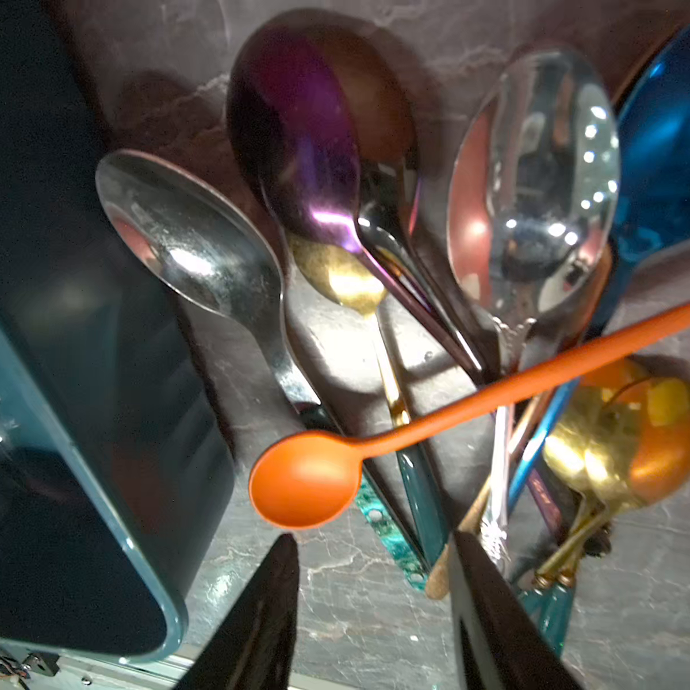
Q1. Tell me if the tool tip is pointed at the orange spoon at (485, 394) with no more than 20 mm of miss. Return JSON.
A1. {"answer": false}

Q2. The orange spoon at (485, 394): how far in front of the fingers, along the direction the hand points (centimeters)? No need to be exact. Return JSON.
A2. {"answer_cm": 4}

